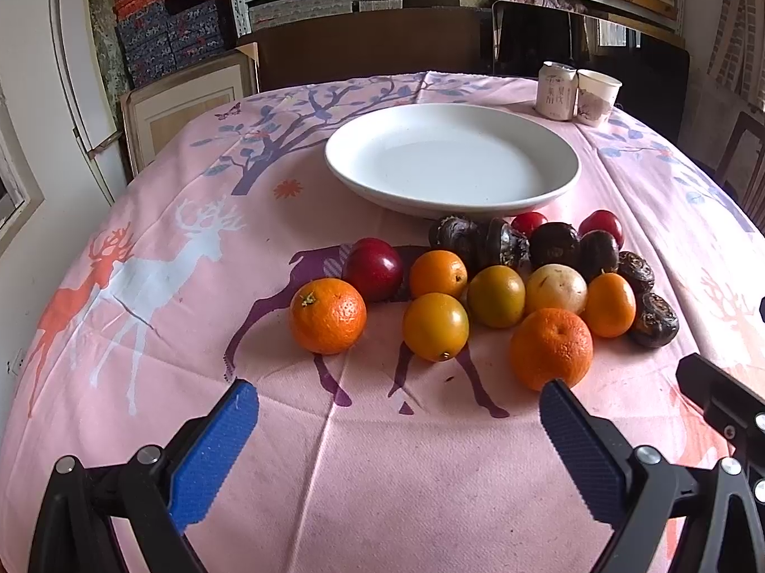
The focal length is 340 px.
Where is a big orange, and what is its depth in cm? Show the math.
Position in the image: (326, 309)
Endpoints: (290, 316), (366, 316)
Size in pixels = 366 - 290 = 76 px
Real size ~ 4.3 cm
Depth = focal length * real size / size in pixels = 340 * 4.3 / 76 = 19.2 cm
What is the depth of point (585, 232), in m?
0.24
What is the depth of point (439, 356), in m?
0.18
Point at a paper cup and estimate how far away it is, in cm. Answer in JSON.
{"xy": [599, 90], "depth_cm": 38.8}
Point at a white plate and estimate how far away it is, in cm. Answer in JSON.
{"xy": [425, 160], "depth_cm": 34.6}
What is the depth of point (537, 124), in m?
0.36
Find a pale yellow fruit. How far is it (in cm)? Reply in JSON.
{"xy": [556, 286], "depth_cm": 18.9}
